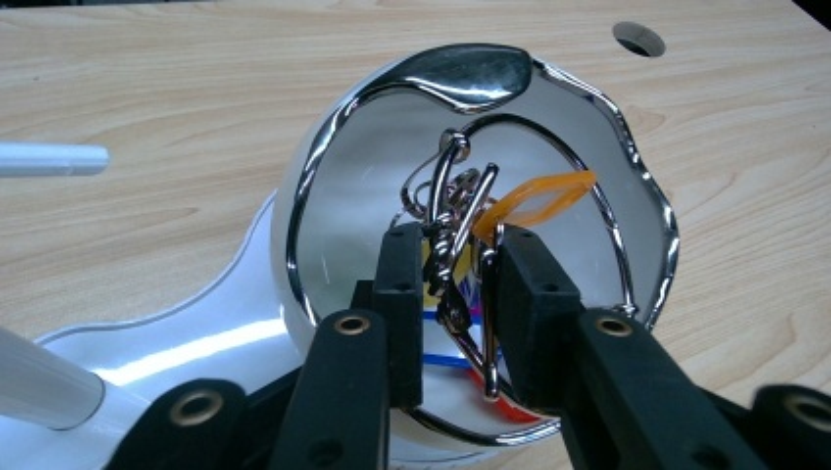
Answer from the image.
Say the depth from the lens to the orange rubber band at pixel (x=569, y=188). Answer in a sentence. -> Seen from the camera, the orange rubber band at pixel (x=569, y=188) lies at a depth of 5.5 in.
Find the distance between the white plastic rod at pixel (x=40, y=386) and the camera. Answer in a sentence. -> Measured from the camera, the white plastic rod at pixel (x=40, y=386) is 5.1 in away.
